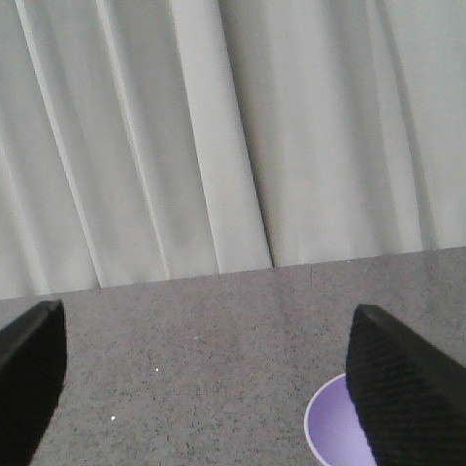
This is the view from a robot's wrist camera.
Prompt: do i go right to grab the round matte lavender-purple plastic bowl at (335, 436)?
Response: yep

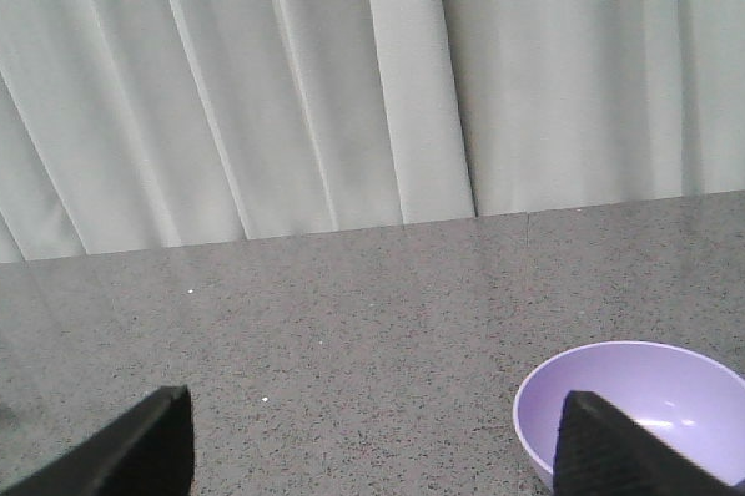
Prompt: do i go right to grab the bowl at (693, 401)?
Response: yep

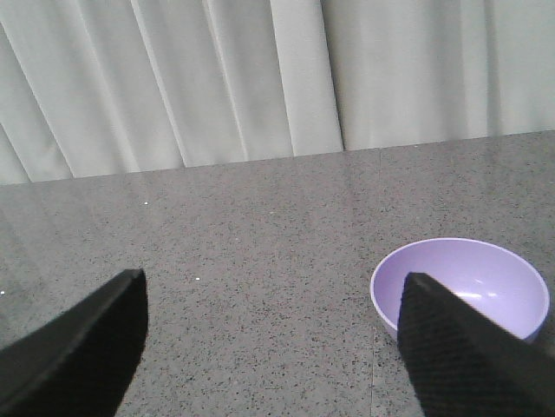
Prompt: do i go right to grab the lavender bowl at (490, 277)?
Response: yep

